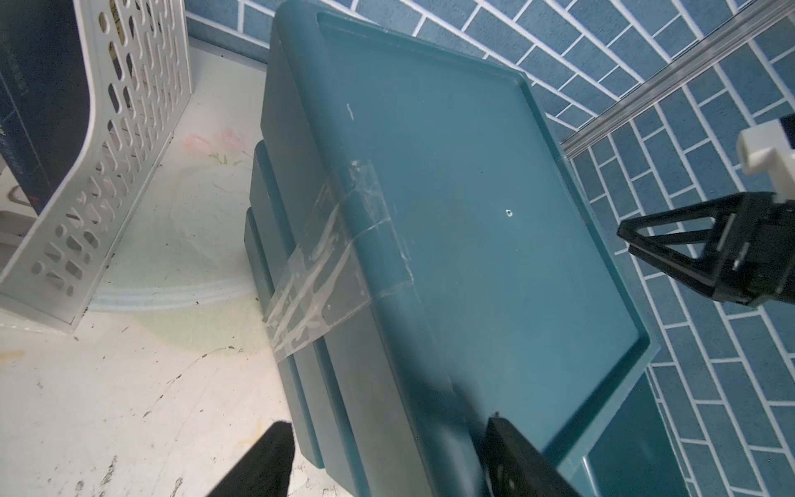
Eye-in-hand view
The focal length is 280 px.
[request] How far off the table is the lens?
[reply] It's 305 mm up.
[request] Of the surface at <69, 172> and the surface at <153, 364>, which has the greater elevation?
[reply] The surface at <69, 172> is higher.
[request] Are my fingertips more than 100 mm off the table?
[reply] Yes.
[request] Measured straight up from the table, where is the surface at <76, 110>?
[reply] Its height is 100 mm.
